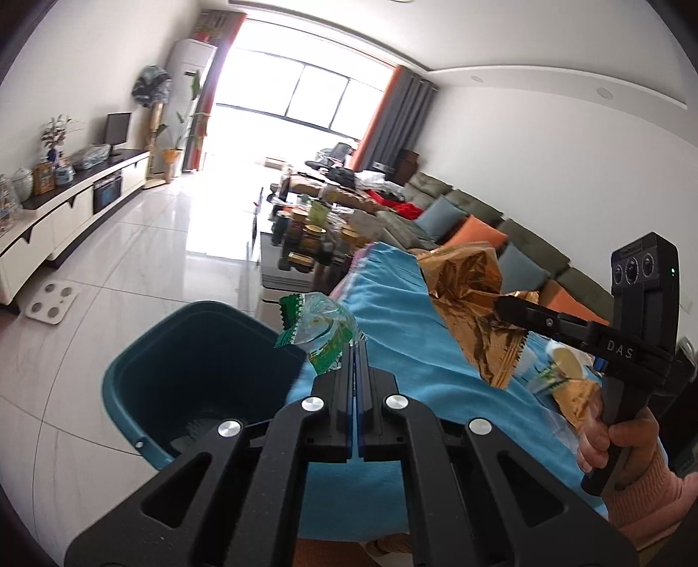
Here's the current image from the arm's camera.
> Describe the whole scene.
This is a bright living room with a large window, a long sofa with cushions along the right wall and a low white cabinet along the left wall. In the foreground, a gripper holds a green and clear wrapper near a dark teal bin, beside a surface covered with a blue cloth. On the right, a hand operates a second gripper that holds a crumpled golden-brown wrapper.
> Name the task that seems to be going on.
Throwing away empty wrappers
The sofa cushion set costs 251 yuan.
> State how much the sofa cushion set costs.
The sofa cushion set costs 251 yuan.
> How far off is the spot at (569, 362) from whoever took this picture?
Approximately 0.33 m.
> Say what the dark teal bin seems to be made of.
The bin seems to be made of plastic.
